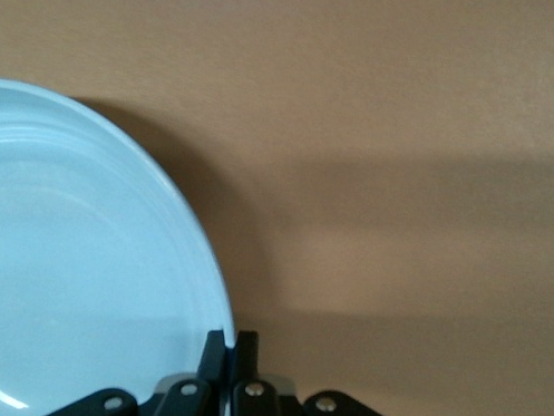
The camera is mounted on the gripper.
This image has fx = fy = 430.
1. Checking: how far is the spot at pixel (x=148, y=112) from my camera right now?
17.5 cm
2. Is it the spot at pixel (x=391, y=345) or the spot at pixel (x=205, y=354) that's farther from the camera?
The spot at pixel (x=391, y=345)
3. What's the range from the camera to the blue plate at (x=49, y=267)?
18.3 cm
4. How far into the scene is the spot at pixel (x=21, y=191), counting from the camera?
17.7 cm
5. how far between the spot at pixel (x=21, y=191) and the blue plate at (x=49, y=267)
3.4 cm
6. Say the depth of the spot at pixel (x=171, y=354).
18.1 cm
